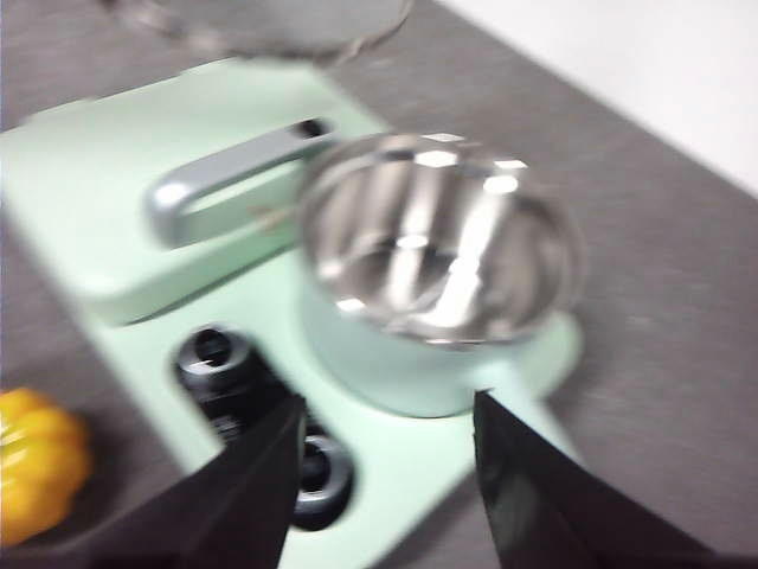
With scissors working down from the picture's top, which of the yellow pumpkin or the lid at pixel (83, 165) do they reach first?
The lid.

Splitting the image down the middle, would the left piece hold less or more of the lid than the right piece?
More.

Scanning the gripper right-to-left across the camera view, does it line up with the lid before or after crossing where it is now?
After.

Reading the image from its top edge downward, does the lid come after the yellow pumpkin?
No.

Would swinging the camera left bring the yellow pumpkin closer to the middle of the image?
Yes.

